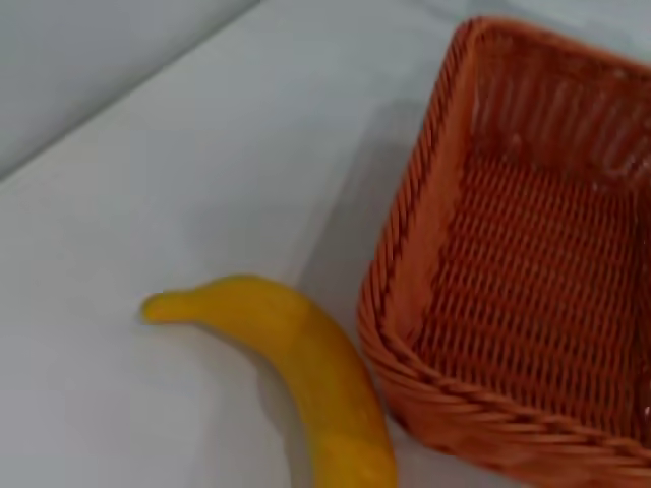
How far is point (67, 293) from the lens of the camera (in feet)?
1.104

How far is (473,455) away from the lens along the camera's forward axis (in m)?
0.295

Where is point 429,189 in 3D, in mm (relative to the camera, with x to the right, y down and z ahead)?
(56, -29, 314)

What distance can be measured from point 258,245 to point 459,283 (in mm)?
125

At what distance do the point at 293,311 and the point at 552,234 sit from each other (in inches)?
8.10

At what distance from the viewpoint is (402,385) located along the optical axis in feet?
0.795

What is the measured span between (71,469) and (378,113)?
1.068 ft

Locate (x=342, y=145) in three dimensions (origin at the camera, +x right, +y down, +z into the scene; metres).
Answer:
(0.017, -0.073, 0.450)

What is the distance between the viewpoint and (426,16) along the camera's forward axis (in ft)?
1.924

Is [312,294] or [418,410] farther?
[312,294]

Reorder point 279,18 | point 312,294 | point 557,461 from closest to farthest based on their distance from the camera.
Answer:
1. point 557,461
2. point 312,294
3. point 279,18

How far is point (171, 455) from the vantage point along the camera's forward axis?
292 mm

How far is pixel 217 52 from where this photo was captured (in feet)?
1.615

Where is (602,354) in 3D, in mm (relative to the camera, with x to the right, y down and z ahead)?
(164, 62, 361)

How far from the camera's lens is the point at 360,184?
0.428m

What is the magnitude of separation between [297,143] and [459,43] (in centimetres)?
12.9

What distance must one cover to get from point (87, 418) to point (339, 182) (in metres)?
0.219

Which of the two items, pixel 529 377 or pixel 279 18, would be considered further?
pixel 279 18

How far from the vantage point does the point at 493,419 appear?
0.774ft

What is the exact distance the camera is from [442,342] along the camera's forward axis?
0.351 meters

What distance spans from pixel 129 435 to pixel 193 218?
14.0 centimetres

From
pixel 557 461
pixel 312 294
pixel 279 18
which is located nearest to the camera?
pixel 557 461

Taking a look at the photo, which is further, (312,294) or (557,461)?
(312,294)
